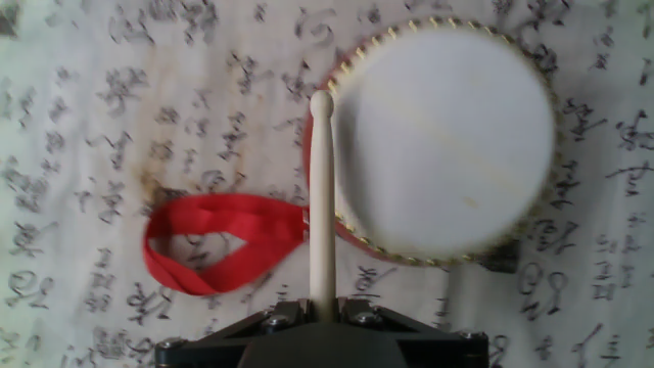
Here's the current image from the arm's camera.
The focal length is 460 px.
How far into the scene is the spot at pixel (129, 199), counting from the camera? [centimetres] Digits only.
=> 40.9
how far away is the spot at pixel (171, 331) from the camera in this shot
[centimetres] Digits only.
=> 41.3
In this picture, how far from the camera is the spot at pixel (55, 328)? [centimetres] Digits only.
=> 41.1
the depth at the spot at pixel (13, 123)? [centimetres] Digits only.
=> 40.5
